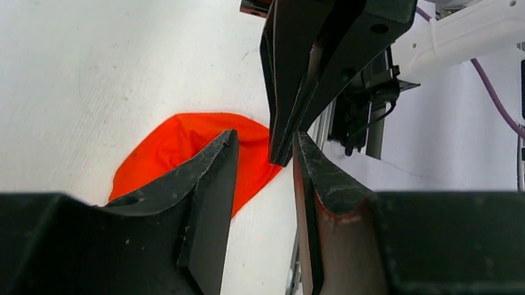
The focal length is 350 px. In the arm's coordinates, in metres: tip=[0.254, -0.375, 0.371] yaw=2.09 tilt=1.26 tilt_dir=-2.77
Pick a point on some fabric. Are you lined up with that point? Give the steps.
Fabric: at (183, 134)
Going straight down, the gripper lands at: (166, 196)
Error right in the picture ≈ 0.011 m
Error up in the picture ≈ 0.078 m
Picture right, in the arm's axes = (cos(yaw), sin(yaw)) = (cos(2.09), sin(2.09)) = (-0.496, 0.868)
Picture up, in the arm's axes = (-sin(yaw), cos(yaw)) = (-0.868, -0.496)
Move = error right × picture right + error up × picture up = 0.011 × (-0.496, 0.868) + 0.078 × (-0.868, -0.496) = (-0.073, -0.029) m
New position = tip + move = (0.254, -0.375) + (-0.073, -0.029) = (0.181, -0.404) m
Length of the move = √((-0.073)² + (-0.029)²) = 0.079 m
Lined up (within 0.02 m)? 0.079 ≥ 0.02, so no
